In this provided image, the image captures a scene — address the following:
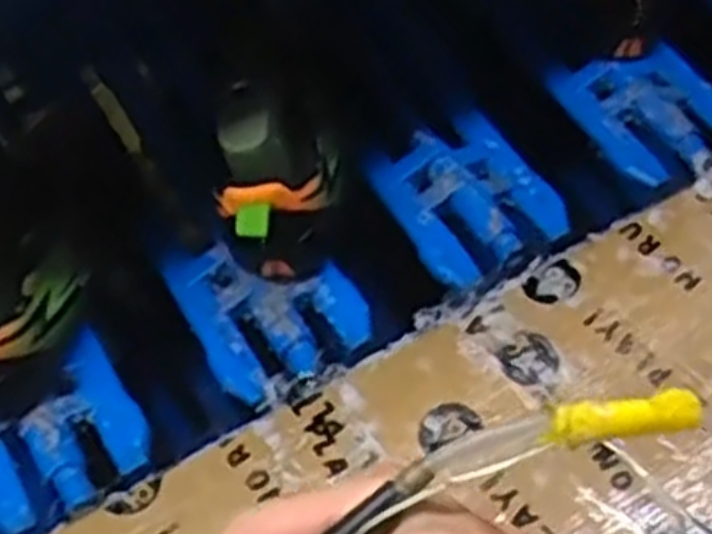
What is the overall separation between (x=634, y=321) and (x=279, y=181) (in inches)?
8.02

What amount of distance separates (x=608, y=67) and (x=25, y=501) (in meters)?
0.440

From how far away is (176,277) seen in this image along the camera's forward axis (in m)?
0.685

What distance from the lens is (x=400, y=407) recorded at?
22.80 inches

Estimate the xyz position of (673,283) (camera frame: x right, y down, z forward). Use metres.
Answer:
(0.174, 0.009, 0.598)

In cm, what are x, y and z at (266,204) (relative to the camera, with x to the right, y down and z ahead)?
(-4.5, -3.2, 59.7)

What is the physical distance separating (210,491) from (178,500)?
0.016 meters

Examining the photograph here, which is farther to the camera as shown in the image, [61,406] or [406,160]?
[406,160]

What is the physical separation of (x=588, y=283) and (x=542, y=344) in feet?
0.151

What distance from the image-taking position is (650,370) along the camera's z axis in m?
0.573

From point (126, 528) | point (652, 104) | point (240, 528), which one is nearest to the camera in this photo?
point (240, 528)

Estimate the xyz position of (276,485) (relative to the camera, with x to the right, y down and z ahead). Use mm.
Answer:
(-39, 110, 567)

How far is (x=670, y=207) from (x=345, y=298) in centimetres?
19.5

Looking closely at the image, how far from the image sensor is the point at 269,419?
0.587 m

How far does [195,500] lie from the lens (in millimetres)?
567

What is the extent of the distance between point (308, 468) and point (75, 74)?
0.382m

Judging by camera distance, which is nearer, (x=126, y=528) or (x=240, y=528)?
(x=240, y=528)

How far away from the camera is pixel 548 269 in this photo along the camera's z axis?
0.619 meters

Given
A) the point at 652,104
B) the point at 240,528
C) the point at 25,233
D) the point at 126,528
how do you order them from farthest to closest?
1. the point at 652,104
2. the point at 25,233
3. the point at 126,528
4. the point at 240,528

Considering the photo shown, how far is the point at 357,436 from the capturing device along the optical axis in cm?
57.4

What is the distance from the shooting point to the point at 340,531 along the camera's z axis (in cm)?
32.2

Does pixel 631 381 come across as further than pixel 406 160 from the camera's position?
No

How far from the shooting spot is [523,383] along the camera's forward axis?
0.580m
